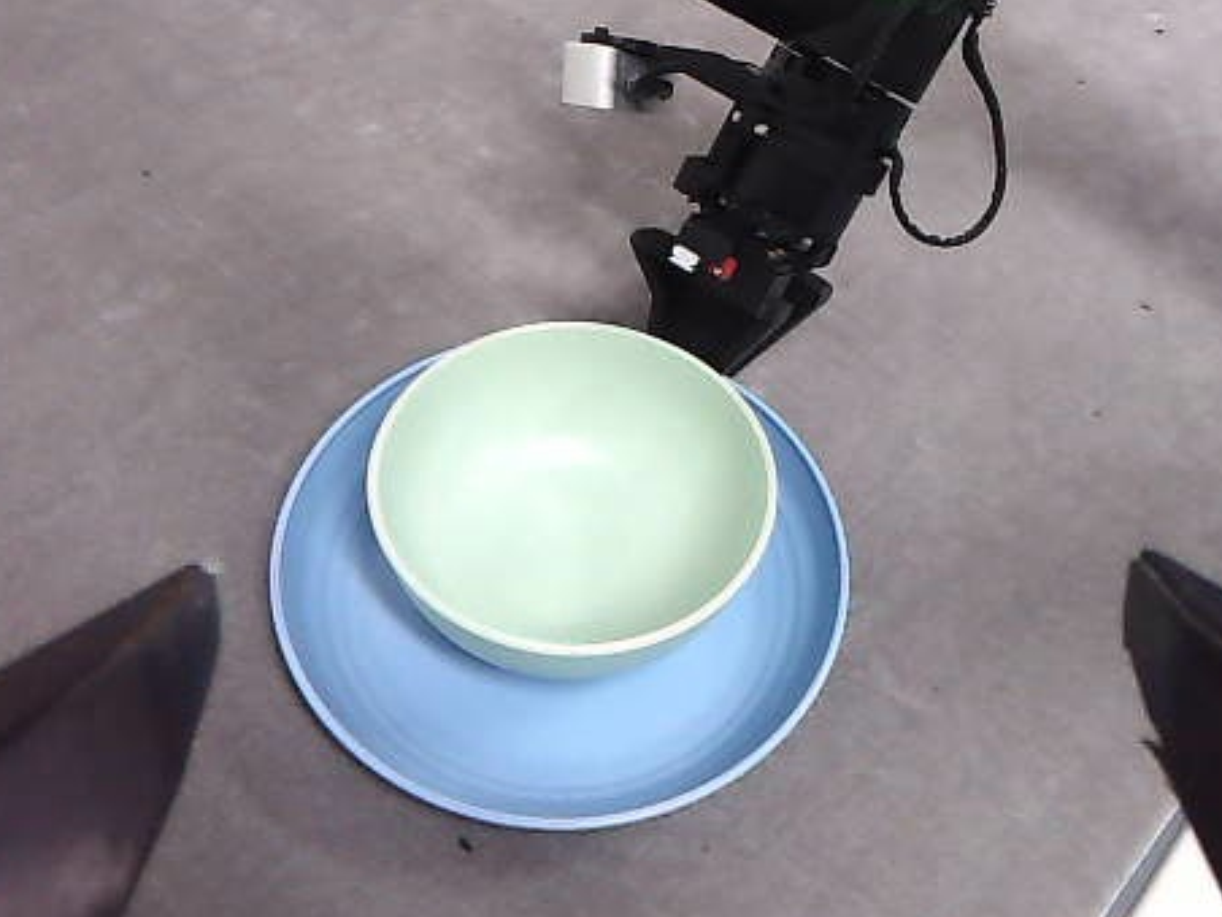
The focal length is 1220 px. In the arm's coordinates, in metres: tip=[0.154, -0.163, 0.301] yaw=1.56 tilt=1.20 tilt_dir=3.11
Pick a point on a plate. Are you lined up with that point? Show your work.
Plate: pixel (574, 756)
Going straight down, the gripper lands: below the picture
Error right in the picture ≈ -0.015 m
Error up in the picture ≈ 0.130 m
Picture right, in the arm's axes = (cos(yaw), sin(yaw)) = (cos(1.56), sin(1.56)) = (0.011, 1.000)
Picture up, in the arm's axes = (-sin(yaw), cos(yaw)) = (-1.000, 0.011)
Move = error right · picture right + error up · picture up = -0.015 · (0.011, 1.000) + 0.130 · (-1.000, 0.011) = (-0.130, -0.014) m
Goal = tip + move = (0.154, -0.163) + (-0.130, -0.014) = (0.024, -0.177) m
Distance to move = √((-0.130)² + (-0.014)²) = 0.131 m
Lined up (within 0.02 m)? 0.131 ≥ 0.02, so no
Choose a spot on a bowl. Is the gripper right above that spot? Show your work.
Bowl: pixel (569, 493)
Going straight down, the gripper lands: below the picture
Error right in the picture ≈ -0.024 m
Error up in the picture ≈ 0.231 m
Picture right, in the arm's axes = (cos(yaw), sin(yaw)) = (cos(1.56), sin(1.56)) = (0.011, 1.000)
Picture up, in the arm's axes = (-sin(yaw), cos(yaw)) = (-1.000, 0.011)
Move = error right · picture right + error up · picture up = -0.024 · (0.011, 1.000) + 0.231 · (-1.000, 0.011) = (-0.231, -0.021) m
Goal = tip + move = (0.154, -0.163) + (-0.231, -0.021) = (-0.077, -0.184) m
Distance to move = √((-0.231)² + (-0.021)²) = 0.232 m
Lined up (within 0.02 m)? 0.232 ≥ 0.02, so no
